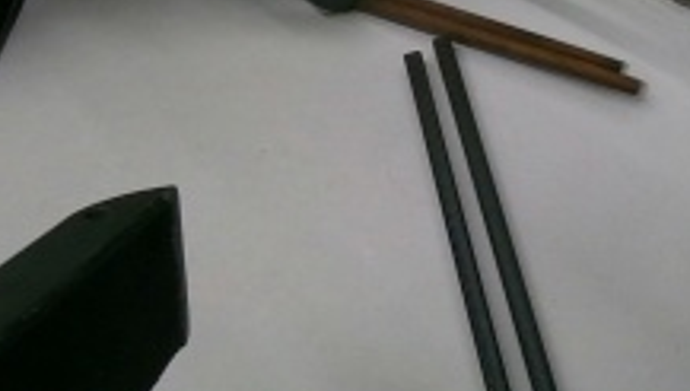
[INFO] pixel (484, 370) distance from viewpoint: 6.1 inches
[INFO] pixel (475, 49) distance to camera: 9.0 inches
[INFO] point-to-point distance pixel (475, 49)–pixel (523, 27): 0.7 inches
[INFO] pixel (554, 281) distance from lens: 6.5 inches
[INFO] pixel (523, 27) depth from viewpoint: 9.0 inches
